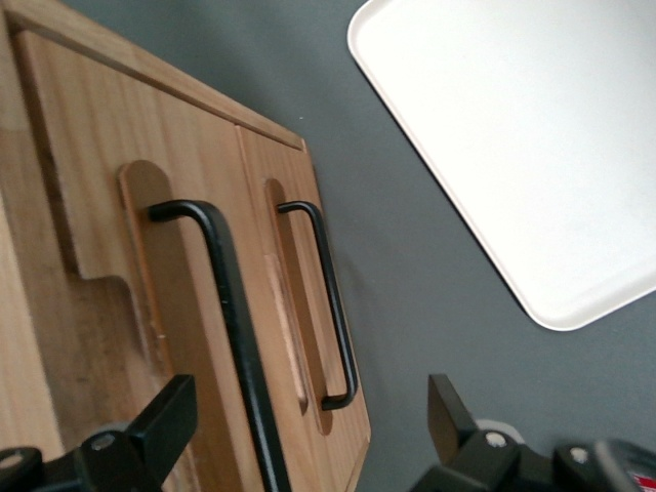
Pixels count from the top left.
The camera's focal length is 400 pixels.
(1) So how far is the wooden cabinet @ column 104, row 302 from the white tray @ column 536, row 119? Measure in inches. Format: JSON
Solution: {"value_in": 15.1}
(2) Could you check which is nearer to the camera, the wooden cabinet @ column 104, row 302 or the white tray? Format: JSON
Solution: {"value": "wooden cabinet"}
